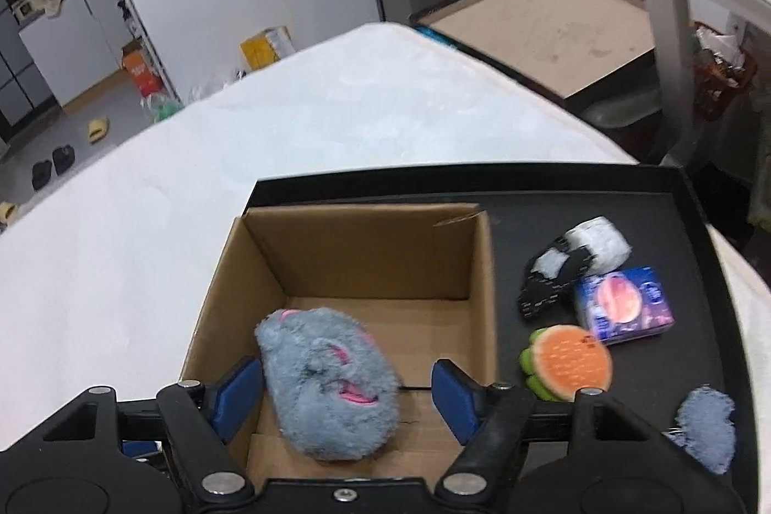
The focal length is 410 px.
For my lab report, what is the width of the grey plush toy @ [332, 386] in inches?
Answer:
~2.5 in.
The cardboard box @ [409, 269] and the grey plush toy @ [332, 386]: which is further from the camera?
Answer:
The cardboard box.
